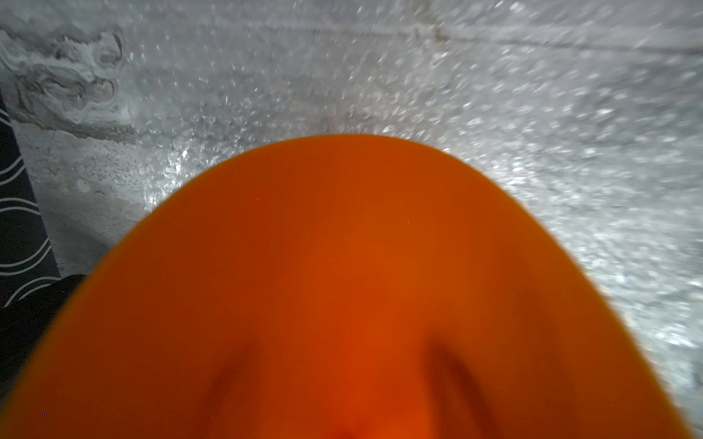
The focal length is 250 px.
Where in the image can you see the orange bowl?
(342,285)

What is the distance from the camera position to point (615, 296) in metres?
0.167

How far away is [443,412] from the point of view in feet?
0.199

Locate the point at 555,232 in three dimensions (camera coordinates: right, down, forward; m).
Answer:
(0.136, 0.014, 0.159)

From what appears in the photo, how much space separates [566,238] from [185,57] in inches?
10.57

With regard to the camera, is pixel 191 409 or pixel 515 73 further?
pixel 515 73

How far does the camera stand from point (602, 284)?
0.166m

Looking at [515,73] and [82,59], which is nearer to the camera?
[515,73]

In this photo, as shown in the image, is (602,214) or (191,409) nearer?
(191,409)

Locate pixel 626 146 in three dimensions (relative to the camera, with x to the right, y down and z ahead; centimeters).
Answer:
(16.2, -3.4, 14.1)

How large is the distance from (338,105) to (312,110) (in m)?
0.017

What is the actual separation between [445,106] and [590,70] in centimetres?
7.6

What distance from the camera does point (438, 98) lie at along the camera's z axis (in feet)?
0.477

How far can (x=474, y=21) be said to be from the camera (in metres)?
0.133

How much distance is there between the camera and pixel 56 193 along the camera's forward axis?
0.196m

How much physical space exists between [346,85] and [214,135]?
0.315 feet

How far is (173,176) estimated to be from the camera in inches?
7.09

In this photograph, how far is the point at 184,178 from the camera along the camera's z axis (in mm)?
180
